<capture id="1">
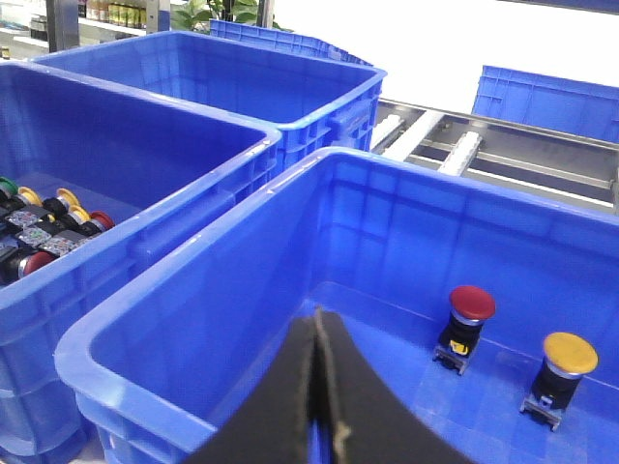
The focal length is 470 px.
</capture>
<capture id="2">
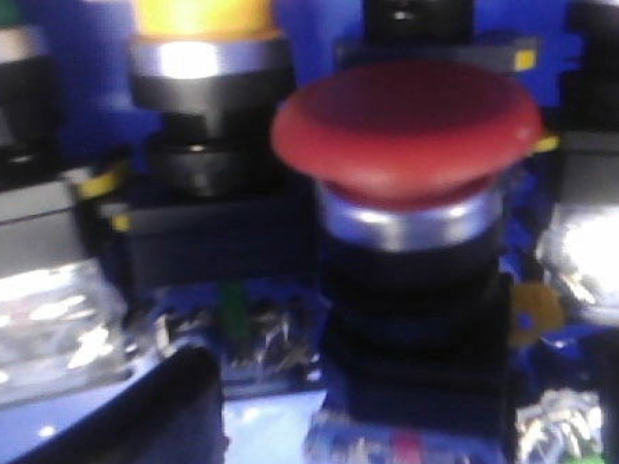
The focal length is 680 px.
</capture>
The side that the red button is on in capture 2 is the right.
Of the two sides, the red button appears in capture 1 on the right.
